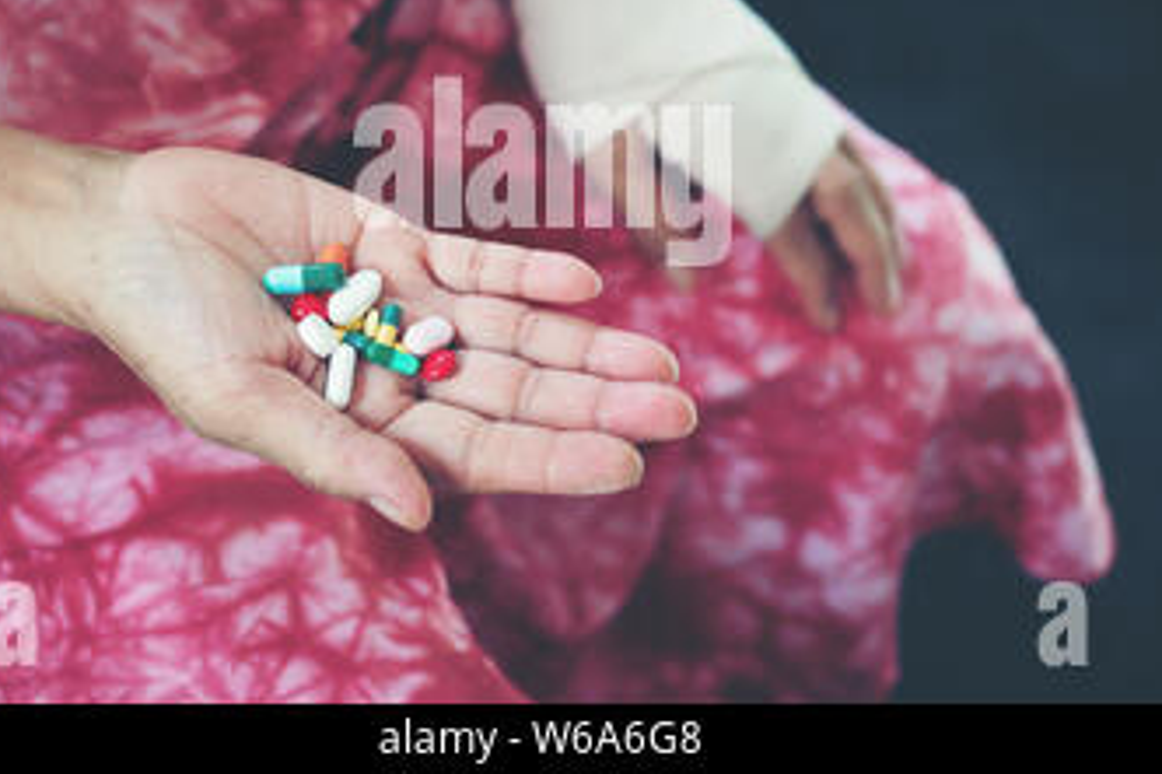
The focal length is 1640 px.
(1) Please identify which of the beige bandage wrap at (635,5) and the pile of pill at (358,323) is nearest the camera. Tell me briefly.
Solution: It's the pile of pill.
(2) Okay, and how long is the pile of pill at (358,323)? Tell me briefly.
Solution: Around 5.2 cm, longest side.
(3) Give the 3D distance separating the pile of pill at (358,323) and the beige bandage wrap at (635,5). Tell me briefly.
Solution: roughly 14.7 cm
